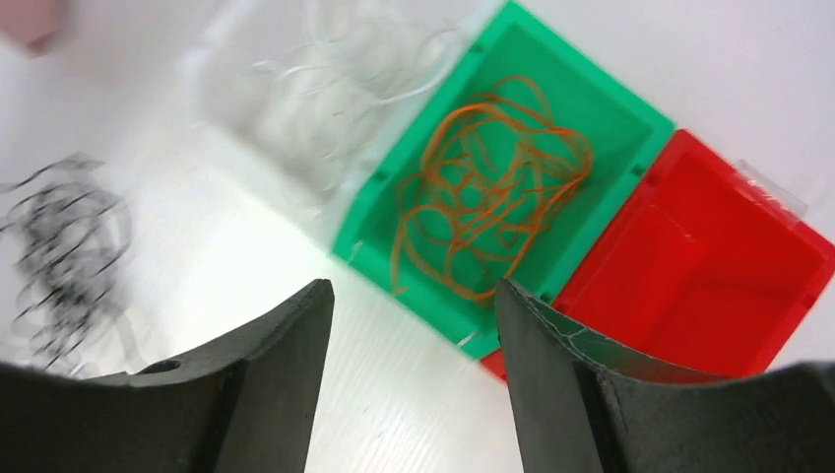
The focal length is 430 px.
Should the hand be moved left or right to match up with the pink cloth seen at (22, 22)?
Left
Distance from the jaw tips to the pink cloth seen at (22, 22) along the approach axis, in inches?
7.7 inches
